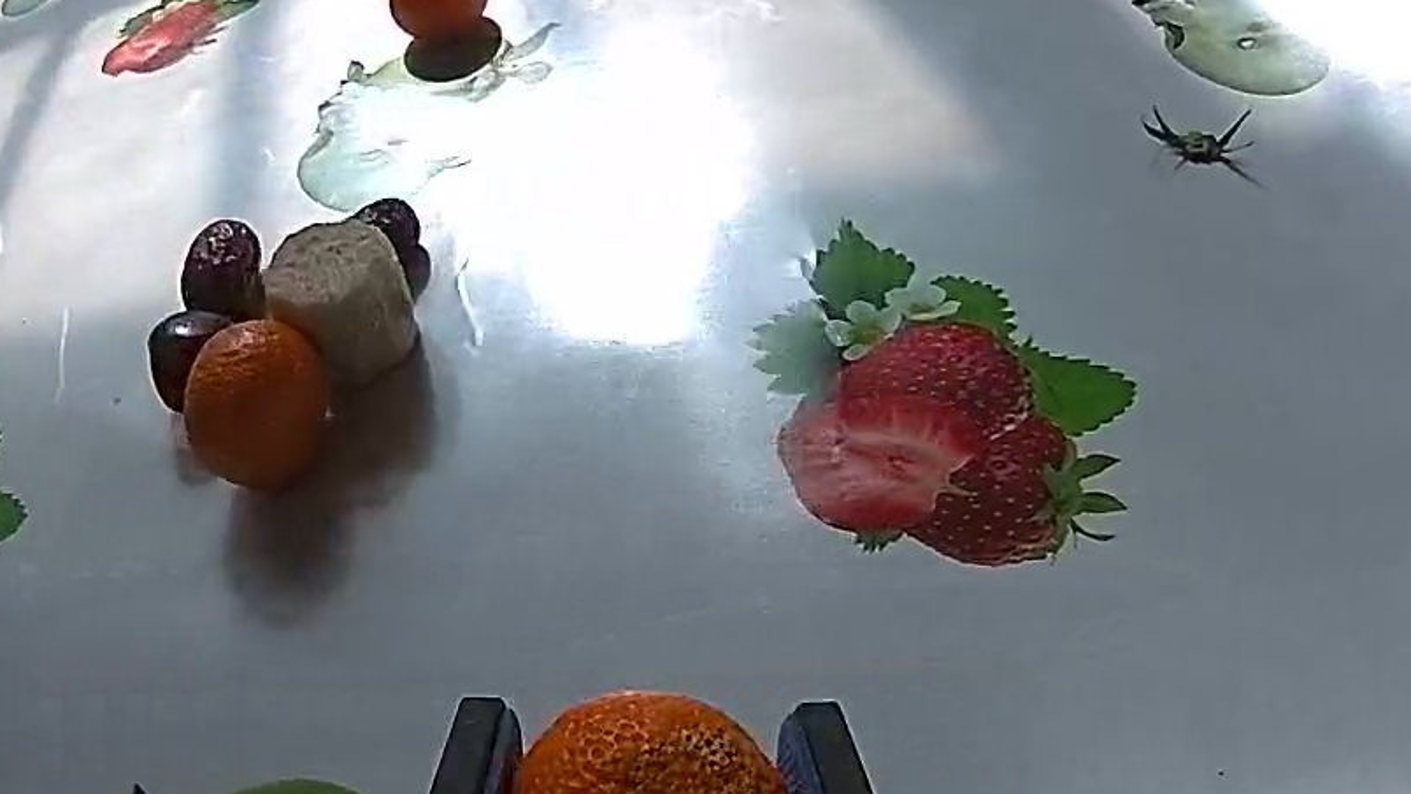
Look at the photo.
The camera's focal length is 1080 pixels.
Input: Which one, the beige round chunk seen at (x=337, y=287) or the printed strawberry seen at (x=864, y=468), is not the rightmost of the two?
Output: The beige round chunk.
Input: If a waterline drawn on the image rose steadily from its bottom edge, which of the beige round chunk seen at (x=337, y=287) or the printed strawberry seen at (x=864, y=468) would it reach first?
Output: The printed strawberry.
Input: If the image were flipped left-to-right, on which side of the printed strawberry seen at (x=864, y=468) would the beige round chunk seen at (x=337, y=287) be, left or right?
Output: Right.
